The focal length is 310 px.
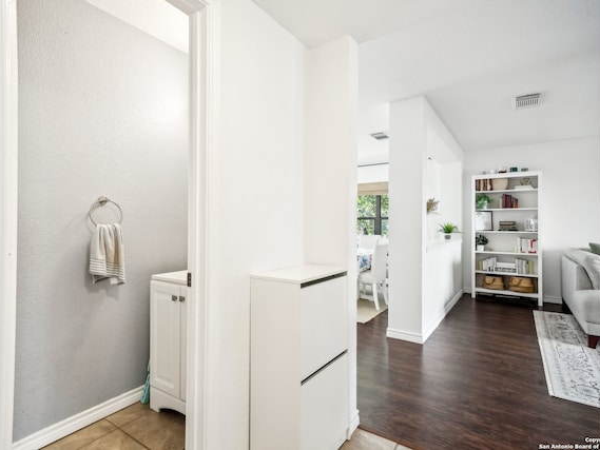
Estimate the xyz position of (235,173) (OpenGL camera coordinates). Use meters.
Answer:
(-0.31, 0.25, -1.49)

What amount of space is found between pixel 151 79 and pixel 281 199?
1356mm

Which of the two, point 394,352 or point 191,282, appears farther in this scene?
point 394,352

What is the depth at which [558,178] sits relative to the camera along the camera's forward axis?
5.05 metres

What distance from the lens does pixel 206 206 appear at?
1.35 m

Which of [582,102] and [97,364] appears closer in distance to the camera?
[97,364]

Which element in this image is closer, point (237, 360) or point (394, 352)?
point (237, 360)

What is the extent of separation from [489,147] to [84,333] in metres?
6.09

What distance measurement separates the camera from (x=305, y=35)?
72.7 inches

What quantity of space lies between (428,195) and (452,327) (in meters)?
1.94

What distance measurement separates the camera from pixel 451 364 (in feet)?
8.99

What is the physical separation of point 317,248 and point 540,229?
4.63m

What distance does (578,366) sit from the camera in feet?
8.80

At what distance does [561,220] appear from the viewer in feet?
16.5

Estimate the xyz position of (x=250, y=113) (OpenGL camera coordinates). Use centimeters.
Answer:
(-26, 57, -158)

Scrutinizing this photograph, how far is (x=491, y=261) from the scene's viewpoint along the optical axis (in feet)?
17.2

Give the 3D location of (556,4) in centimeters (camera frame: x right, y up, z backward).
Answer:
(155, 134, -192)

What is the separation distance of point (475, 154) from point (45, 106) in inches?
237

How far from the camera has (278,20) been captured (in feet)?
5.63

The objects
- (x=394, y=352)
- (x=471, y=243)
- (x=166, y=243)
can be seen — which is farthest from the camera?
(x=471, y=243)

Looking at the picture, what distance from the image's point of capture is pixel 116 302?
2.00 meters

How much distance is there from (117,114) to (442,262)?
13.0 feet

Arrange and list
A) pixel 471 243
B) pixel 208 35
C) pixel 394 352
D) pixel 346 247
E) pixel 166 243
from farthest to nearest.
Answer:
pixel 471 243
pixel 394 352
pixel 166 243
pixel 346 247
pixel 208 35
